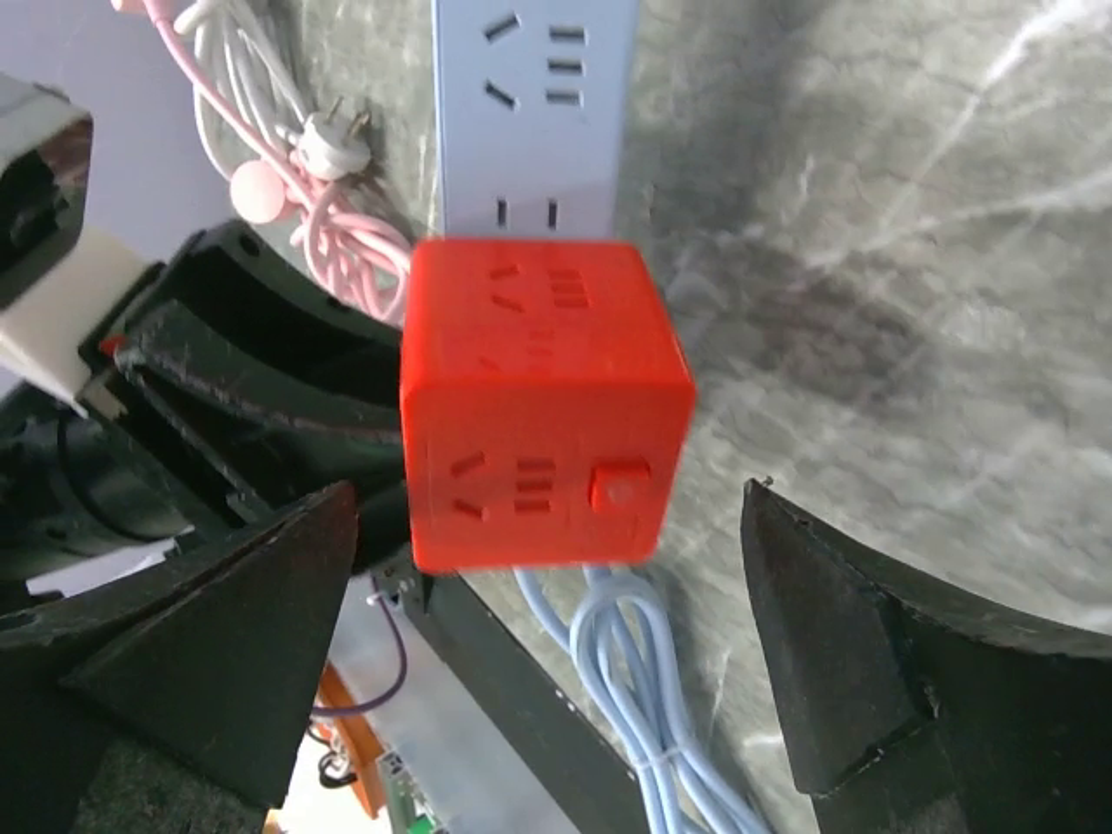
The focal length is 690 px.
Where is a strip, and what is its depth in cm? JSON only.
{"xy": [530, 105], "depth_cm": 15.3}
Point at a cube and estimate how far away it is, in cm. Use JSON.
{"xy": [542, 409], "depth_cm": 13.2}
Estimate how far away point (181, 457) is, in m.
0.188
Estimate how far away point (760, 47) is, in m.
0.178
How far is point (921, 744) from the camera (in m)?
0.070
